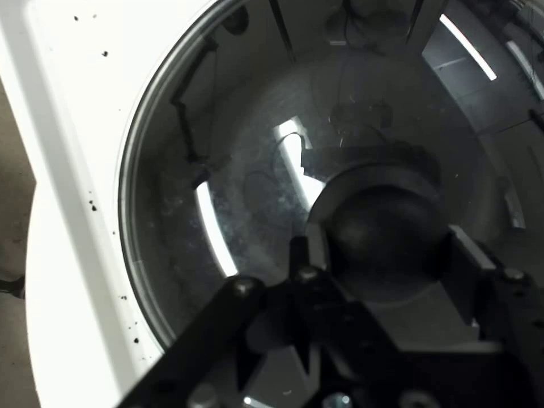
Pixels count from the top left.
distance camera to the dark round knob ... 149 millimeters.
